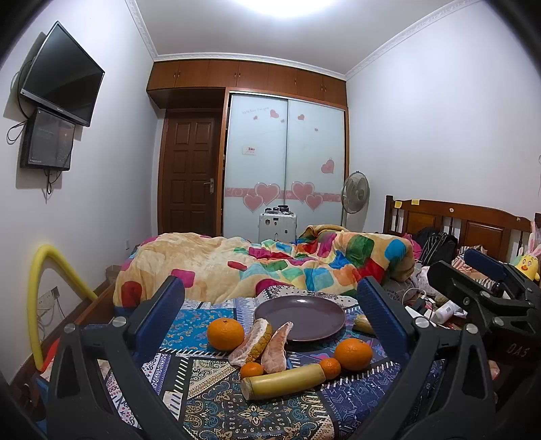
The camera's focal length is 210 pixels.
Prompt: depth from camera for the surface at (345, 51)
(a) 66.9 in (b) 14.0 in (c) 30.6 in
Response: (a)

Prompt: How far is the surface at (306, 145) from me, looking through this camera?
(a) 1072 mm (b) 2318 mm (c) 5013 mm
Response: (b)

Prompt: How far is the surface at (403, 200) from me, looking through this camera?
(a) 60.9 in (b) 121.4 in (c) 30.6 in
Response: (a)

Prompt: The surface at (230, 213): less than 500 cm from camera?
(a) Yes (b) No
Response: (a)

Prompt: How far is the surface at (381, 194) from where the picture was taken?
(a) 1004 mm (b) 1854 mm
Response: (b)

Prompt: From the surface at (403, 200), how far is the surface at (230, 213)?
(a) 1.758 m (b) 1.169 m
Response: (a)

